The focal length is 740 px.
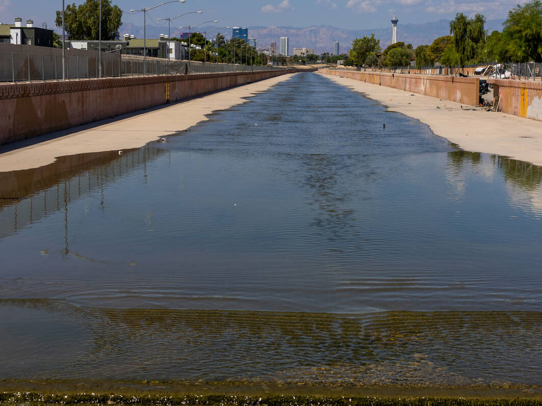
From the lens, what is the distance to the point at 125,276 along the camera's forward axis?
8.17m

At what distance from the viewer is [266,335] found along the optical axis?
6.35 meters

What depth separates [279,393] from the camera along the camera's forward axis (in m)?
5.10

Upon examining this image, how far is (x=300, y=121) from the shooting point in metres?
33.7

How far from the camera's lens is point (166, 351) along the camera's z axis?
19.5 feet

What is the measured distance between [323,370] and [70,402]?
1.84 m

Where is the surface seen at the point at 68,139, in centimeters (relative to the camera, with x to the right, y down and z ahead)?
(-651, -205, 2374)

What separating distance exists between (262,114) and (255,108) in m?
5.74

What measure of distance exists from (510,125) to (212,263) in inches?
979

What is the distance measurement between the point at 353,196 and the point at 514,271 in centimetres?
521

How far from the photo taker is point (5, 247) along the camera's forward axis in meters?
9.63

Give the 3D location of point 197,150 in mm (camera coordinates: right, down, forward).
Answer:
(-2081, -1481, 20975)

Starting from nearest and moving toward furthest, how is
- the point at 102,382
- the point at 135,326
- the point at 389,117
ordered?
the point at 102,382 < the point at 135,326 < the point at 389,117

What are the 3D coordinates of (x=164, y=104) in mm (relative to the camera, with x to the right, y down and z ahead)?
(-6893, -6384, 47647)

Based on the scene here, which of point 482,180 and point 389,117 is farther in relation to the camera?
point 389,117

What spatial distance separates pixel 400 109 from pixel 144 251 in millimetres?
36871

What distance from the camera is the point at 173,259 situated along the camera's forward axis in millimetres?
8965

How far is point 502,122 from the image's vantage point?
32.4 metres

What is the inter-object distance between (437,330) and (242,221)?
5224 millimetres

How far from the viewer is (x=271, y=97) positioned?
2504 inches

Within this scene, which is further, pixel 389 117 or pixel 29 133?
pixel 389 117

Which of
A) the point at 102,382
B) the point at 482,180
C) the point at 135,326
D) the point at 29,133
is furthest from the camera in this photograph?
the point at 29,133

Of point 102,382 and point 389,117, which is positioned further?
point 389,117
